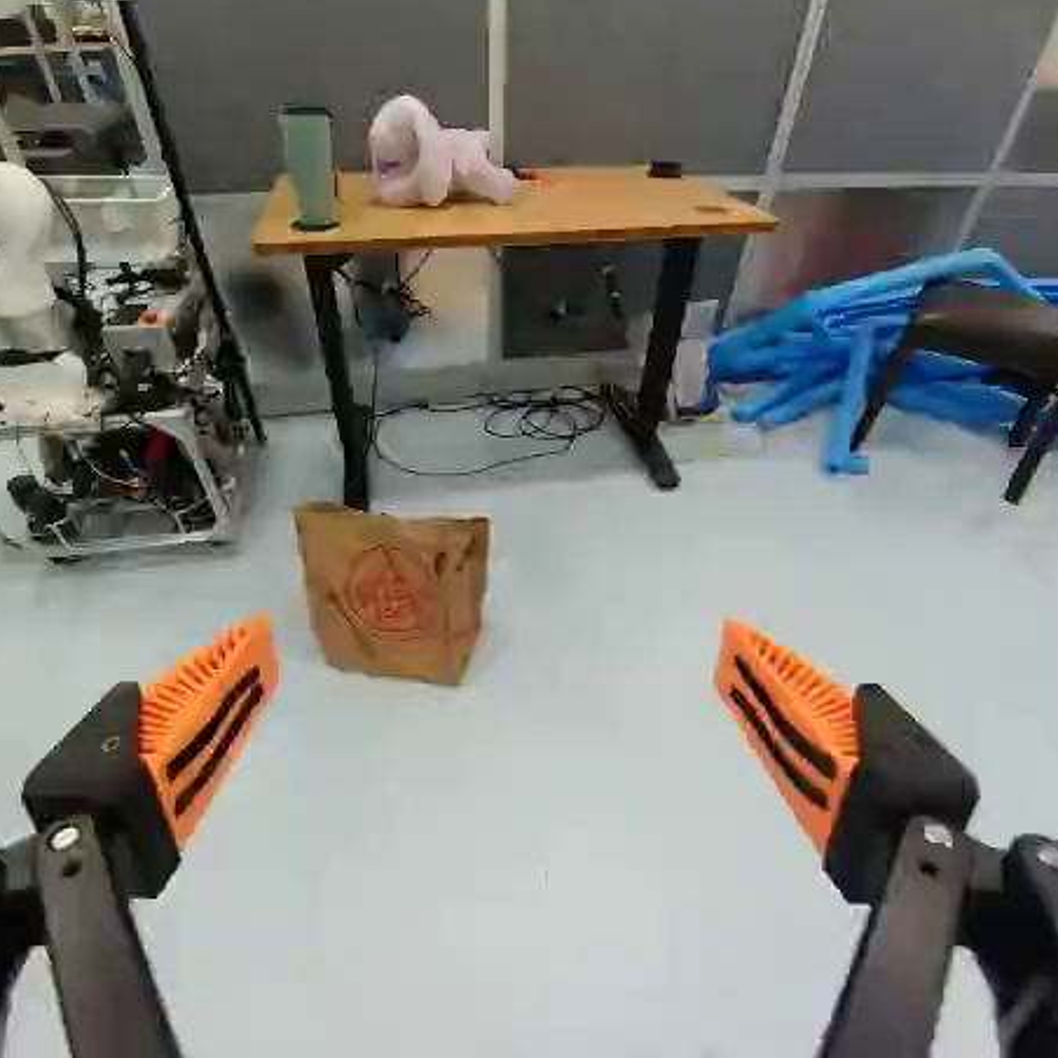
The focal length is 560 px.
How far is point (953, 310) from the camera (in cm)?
148.0
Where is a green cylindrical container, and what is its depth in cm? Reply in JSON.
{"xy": [307, 162], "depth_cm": 102.8}
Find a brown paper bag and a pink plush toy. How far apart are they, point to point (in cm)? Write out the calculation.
Brown paper bag: at (392, 593), depth ≈ 107.7 cm
Pink plush toy: at (436, 157), depth ≈ 113.2 cm
Gap in the image plane ≈ 88.4 cm
Depth gap = 113.2 − 107.7 = 5.5 cm
Total distance = √(gap in the image plane² + depth gap²) = √(88.4² + 5.5²) = 88.6 cm
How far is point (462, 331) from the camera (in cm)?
178.7
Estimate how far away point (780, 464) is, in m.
1.696
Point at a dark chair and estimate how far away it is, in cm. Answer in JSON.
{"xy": [1005, 338], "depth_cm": 139.6}
